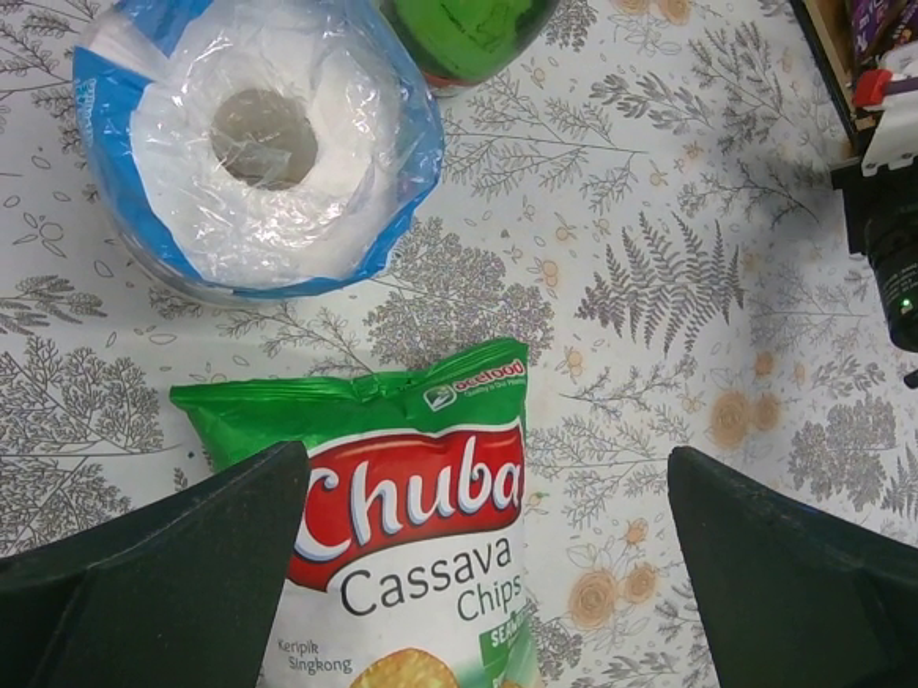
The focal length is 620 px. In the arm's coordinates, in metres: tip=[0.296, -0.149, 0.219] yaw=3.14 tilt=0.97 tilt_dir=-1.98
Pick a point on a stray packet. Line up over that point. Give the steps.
Stray packet: at (400, 652)
Spot straight below the gripper: (330, 420)
Error right in the picture ≈ 0.022 m
Error up in the picture ≈ -0.097 m
Picture right, in the arm's axes = (cos(yaw), sin(yaw)) = (cos(3.14), sin(3.14)) = (-1.000, 0.002)
Picture up, in the arm's axes = (-sin(yaw), cos(yaw)) = (-0.002, -1.000)
Move = error right × picture right + error up × picture up = 0.022 × (-1.000, 0.002) + (-0.097) × (-0.002, -1.000) = (-0.022, 0.097) m
New position = tip + move = (0.296, -0.149) + (-0.022, 0.097) = (0.274, -0.052) m
Length of the move = √((-0.022)² + 0.097²) = 0.099 m
Lined up already (within 0.02 m)? 0.099 ≥ 0.02, so no
